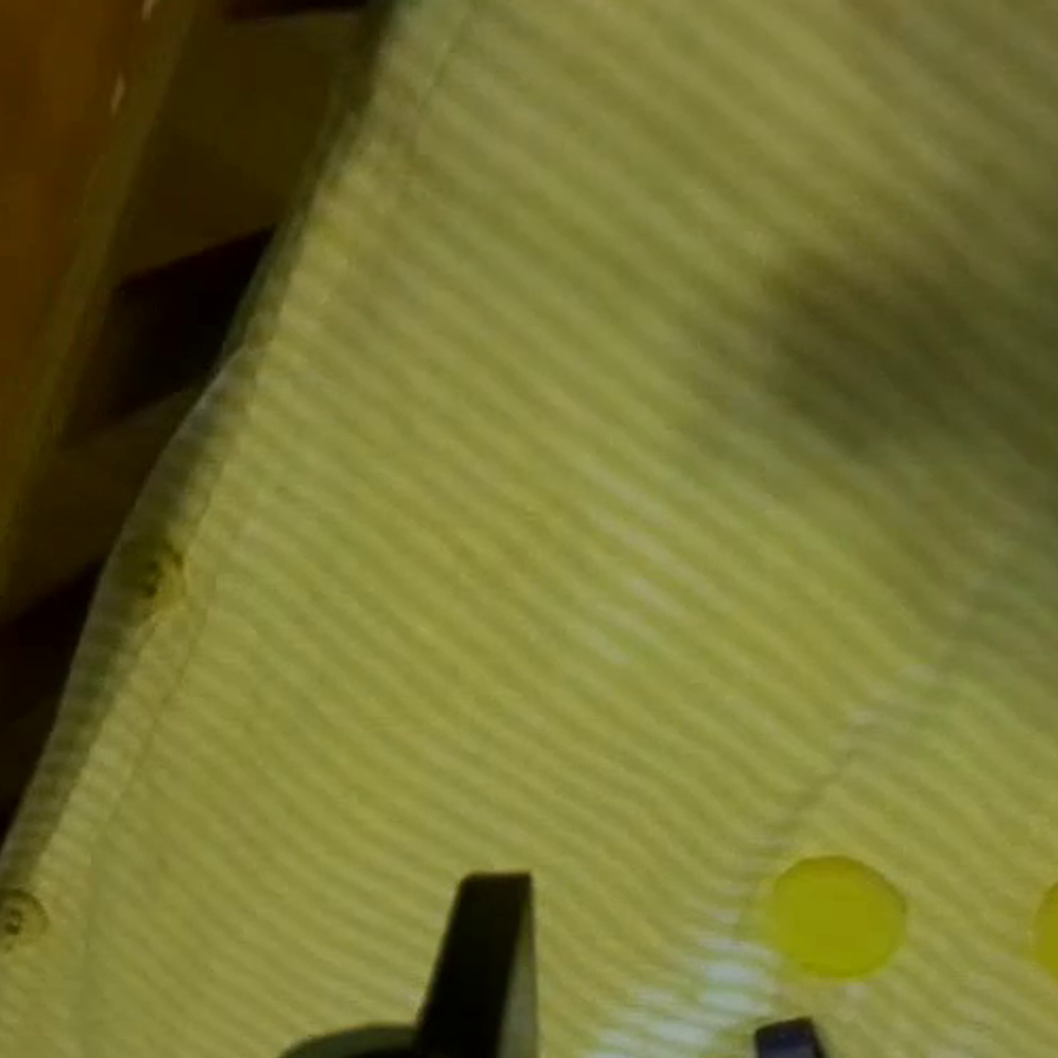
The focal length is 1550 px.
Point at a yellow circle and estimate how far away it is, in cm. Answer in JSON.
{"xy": [836, 919], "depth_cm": 36.7}
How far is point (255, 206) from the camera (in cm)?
31.0
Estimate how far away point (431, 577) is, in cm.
34.4
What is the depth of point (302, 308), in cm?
32.3
